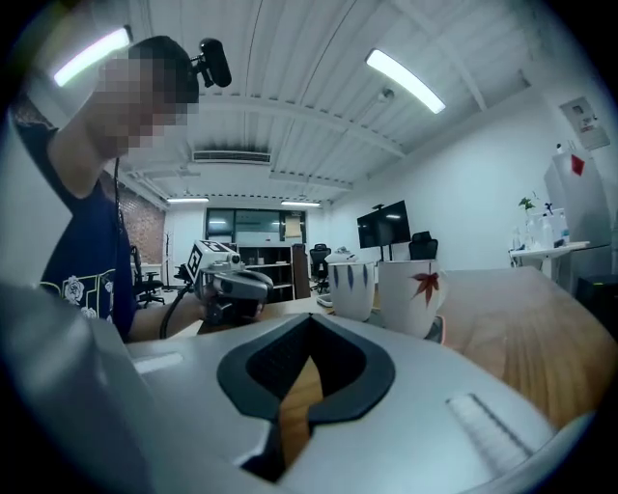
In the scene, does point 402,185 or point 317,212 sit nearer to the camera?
point 402,185

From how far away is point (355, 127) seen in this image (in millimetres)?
1970

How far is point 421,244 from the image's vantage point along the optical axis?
207.1 cm

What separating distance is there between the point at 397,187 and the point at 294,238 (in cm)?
339.6

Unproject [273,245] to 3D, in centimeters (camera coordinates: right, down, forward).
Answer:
(-53.8, 4.0, 199.2)

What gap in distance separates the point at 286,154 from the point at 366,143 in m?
1.648

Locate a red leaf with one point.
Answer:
(428, 282)

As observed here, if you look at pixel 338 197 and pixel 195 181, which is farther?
pixel 338 197

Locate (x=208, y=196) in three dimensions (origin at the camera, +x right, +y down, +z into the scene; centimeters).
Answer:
(-332.0, -148.0, 394.0)

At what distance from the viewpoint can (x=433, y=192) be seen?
2.015 metres

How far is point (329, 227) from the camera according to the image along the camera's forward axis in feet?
17.181

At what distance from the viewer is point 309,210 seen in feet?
16.129

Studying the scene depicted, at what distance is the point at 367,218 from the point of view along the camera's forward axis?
304.7 centimetres

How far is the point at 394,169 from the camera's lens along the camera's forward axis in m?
2.751

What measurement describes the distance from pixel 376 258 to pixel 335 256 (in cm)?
113.3

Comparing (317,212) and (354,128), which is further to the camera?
(317,212)

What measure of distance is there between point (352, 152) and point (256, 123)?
1989mm

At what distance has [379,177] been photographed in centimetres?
315.2
